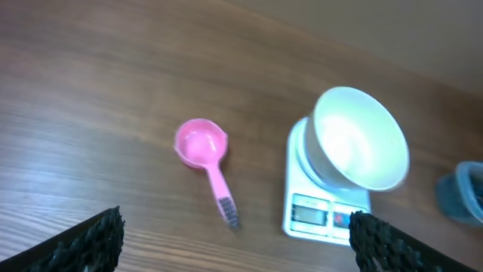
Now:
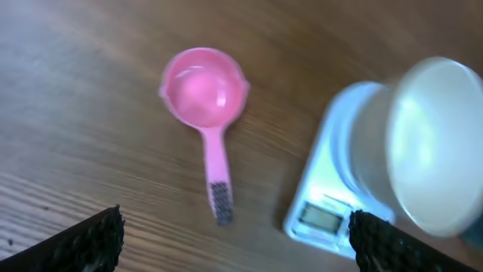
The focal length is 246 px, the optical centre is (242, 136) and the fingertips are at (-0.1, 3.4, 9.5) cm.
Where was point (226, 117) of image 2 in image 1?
[219, 155]
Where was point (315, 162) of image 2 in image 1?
[290, 174]
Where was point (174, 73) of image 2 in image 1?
[182, 136]
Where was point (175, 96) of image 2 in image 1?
[184, 150]
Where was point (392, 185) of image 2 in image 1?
[340, 171]
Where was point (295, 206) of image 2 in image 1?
[286, 209]
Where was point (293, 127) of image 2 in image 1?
[268, 158]
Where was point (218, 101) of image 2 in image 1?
[211, 148]
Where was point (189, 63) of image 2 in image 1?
[190, 129]
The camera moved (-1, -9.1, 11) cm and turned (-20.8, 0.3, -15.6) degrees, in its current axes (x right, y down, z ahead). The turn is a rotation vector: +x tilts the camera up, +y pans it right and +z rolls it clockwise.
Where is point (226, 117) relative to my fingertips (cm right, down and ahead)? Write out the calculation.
Same point in image 1: (219, 155)
Lens distortion: small
With the camera's turn undone = (219, 155) rotated by (20.8, -0.3, 15.6) degrees = (225, 57)
Shift in y = 57 − 117 = -60 px
Pixels from centre = 57 − 136 = -79 px
Depth = (focal length × move down − pixels from centre × move ahead) / shift = (246 × (-9.1) − (-79) × 11) / (-60) = (-2238.6 − (-869)) / (-60) = -1369.6 / (-60) = 22.8 cm
Right of the camera = (x − centre x) × depth / focal length = (226 − 242) × 22.8 / 246 = -1.5 cm
Down from the camera = (y − centre y) × depth / focal length = (117 − 136) × 22.8 / 246 = -1.8 cm
Offset = (right, down, depth) − fingertips = (-1.5, -1.8, 22.8) − (-0.1, 3.4, 9.5) = (-1.4, -5.2, 13.3) cm
Between the fingers? no
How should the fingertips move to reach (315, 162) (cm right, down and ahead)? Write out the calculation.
Same point in image 1: (290, 174)
Lens distortion: small
With the camera's turn undone = (290, 174) rotated by (20.8, -0.3, 15.6) degrees = (289, 96)
Shift in y = 96 − 162 = -66 px
Pixels from centre = 96 − 136 = -40 px
Depth = (focal length × move down − pixels from centre × move ahead) / shift = (246 × (-9.1) − (-40) × 11) / (-66) = (-2238.6 − (-440)) / (-66) = -1798.6 / (-66) = 27.3 cm
Right of the camera = (x − centre x) × depth / focal length = (315 − 242) × 27.3 / 246 = 8.1 cm
Down from the camera = (y − centre y) × depth / focal length = (162 − 136) × 27.3 / 246 = 2.9 cm
Offset = (right, down, depth) − fingertips = (8.1, 2.9, 27.3) − (-0.1, 3.4, 9.5) = (8.2, -0.5, 17.8) cm
Between the fingers? no
